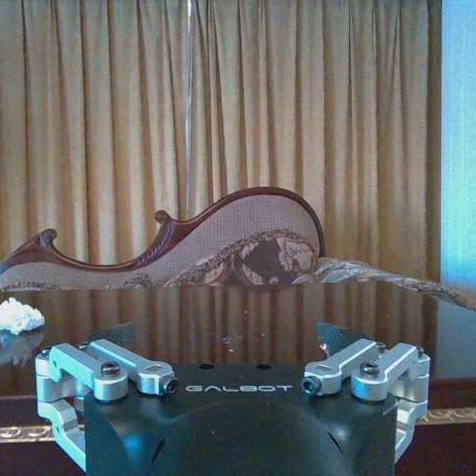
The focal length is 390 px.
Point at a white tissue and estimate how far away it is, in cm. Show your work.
Location: (16, 316)
Opposite edges: (15, 299), (15, 333)
Span in the image = 333 - 299 = 34 px
Physical span ≈ 4.1 cm
Distance = focal length × physical span / span in the image = 390 × 4.1 / 34 = 47.0 cm
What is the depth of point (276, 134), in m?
2.48
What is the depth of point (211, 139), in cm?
243.7
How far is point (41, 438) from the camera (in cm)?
32.2
